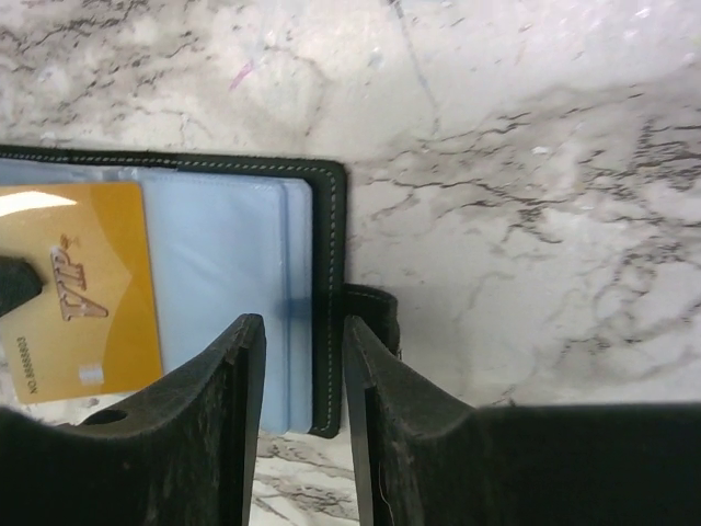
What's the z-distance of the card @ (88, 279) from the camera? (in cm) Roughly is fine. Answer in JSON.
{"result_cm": 16}
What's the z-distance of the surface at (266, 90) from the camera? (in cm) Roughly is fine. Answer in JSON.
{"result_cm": 14}
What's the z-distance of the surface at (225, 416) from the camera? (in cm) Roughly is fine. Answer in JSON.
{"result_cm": 9}
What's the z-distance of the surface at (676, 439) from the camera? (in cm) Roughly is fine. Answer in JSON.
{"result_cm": 3}
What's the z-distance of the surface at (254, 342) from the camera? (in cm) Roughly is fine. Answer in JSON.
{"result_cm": 12}
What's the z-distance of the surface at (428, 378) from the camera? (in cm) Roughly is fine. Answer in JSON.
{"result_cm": 17}
